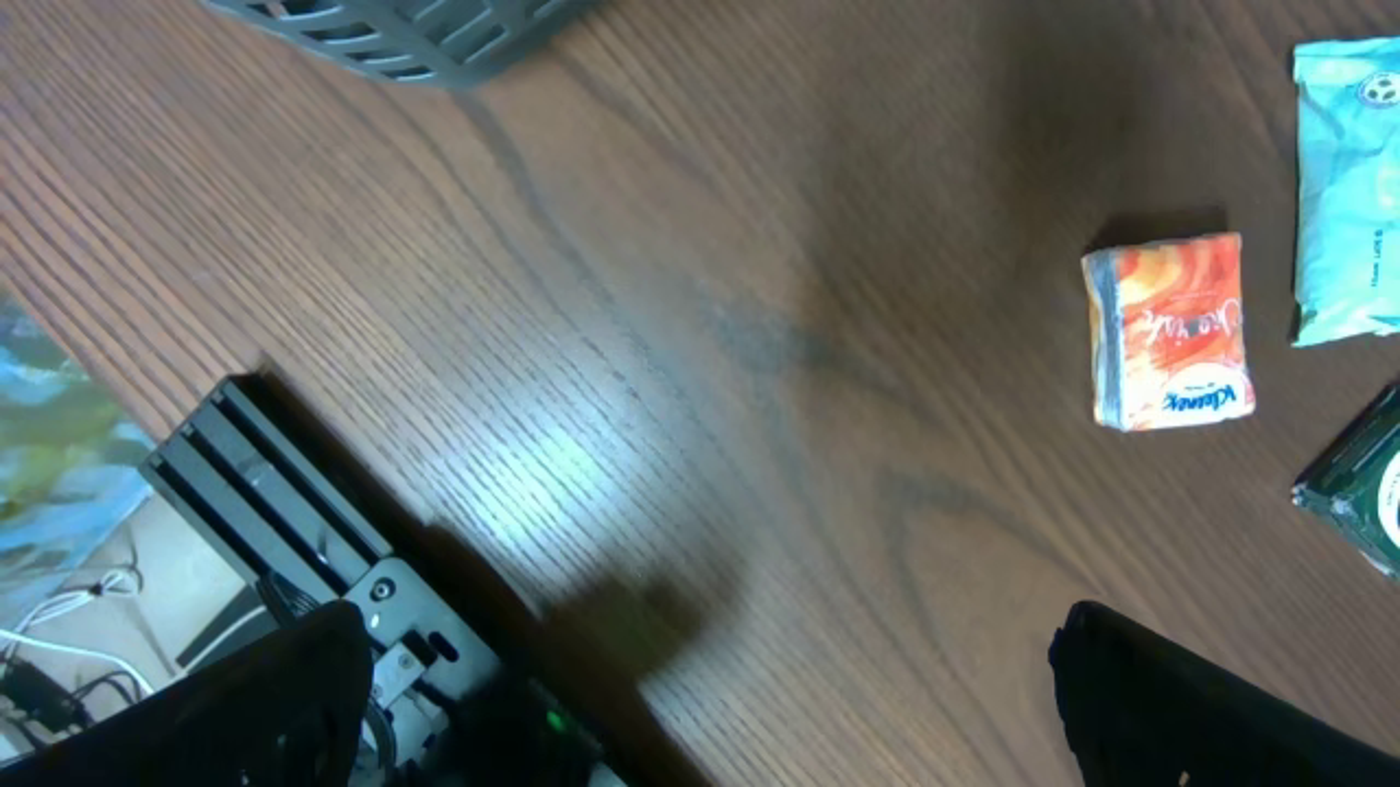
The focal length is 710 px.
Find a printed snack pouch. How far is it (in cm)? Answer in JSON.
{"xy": [1164, 285], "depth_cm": 26.9}
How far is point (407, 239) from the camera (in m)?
0.315
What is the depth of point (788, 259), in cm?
30.8
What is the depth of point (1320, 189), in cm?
28.5
